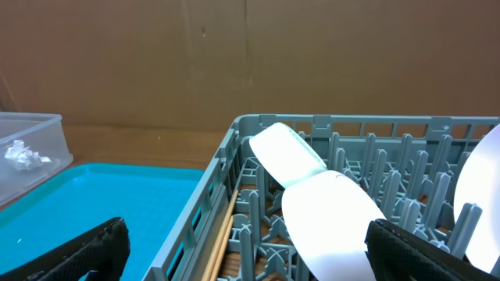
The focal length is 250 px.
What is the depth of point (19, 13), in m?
0.675
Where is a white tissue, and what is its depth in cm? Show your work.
Pixel: (25, 159)
Opposite edges: (19, 170), (31, 151)
Span in pixels = sqrt((31 - 19)^2 + (170 - 151)^2) = 22 px
Real span ≈ 3.8 cm
Distance = focal length * real span / span in pixels = 250 * 3.8 / 22 = 43.2 cm
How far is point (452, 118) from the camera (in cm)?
40.2
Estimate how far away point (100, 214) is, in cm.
38.5
